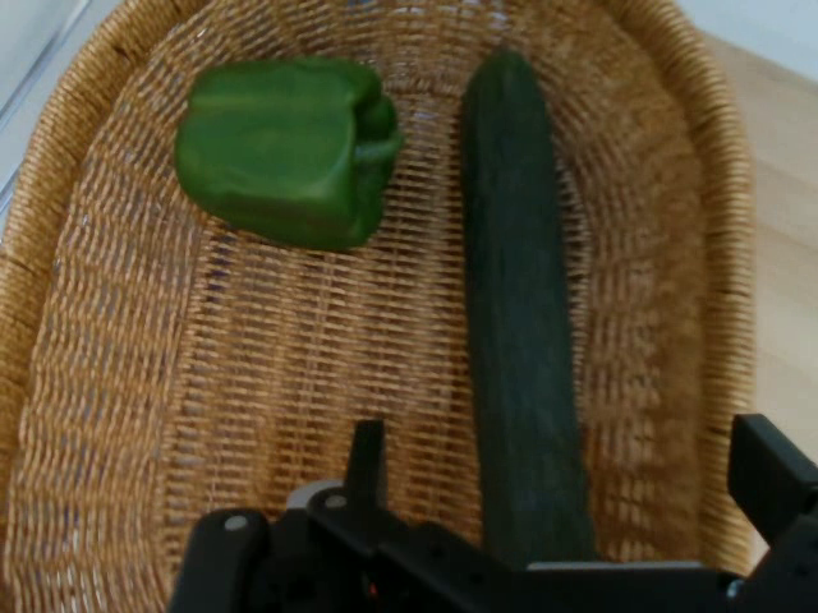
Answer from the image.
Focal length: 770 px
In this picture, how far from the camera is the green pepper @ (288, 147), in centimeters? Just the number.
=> 28.9
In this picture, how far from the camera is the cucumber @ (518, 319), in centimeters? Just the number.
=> 27.1
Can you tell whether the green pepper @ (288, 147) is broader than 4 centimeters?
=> yes
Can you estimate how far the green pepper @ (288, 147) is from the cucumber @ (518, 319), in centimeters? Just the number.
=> 10.7
